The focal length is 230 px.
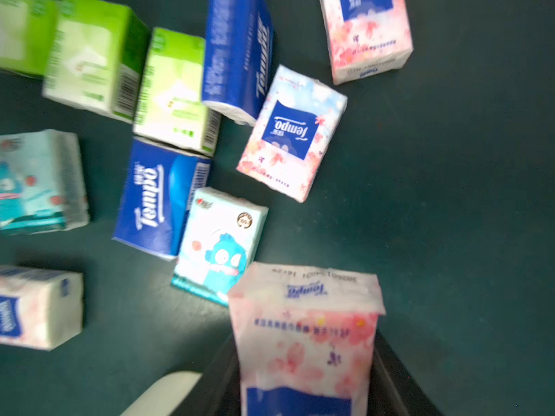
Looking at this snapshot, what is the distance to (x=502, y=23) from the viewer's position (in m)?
0.17

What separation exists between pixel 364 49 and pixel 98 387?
356 mm

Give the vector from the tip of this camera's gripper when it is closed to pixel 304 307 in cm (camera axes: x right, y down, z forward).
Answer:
(-0.4, -2.2, -2.5)

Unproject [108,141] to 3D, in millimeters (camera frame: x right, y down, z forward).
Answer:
(-155, -58, 228)

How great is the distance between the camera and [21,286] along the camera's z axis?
20.7 cm

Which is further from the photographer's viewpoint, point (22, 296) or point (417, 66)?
point (22, 296)

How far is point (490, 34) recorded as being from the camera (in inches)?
6.65

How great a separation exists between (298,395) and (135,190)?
0.17 meters

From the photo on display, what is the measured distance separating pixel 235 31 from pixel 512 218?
0.786 feet

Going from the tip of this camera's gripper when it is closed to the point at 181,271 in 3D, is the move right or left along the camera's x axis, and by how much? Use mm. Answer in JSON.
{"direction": "left", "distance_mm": 85}

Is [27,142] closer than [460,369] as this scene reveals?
No

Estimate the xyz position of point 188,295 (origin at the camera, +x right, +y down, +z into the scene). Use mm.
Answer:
(-79, 73, 219)

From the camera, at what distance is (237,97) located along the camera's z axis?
0.491 ft

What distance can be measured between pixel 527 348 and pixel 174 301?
298mm

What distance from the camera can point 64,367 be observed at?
242 millimetres

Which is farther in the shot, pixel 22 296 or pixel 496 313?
pixel 22 296

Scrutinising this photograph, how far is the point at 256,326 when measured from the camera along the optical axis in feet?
0.24

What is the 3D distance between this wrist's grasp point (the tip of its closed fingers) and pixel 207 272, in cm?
10.7

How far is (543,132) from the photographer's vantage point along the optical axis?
0.541 feet

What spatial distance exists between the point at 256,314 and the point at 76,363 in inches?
10.66

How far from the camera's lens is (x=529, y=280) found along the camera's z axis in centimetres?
17.0

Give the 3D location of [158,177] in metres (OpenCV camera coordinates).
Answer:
(-0.089, -0.021, 0.184)

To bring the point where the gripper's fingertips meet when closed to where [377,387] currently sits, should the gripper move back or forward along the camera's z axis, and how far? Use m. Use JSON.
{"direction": "back", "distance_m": 0.023}

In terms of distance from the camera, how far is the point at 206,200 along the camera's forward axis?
180 mm

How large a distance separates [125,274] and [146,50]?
0.19m
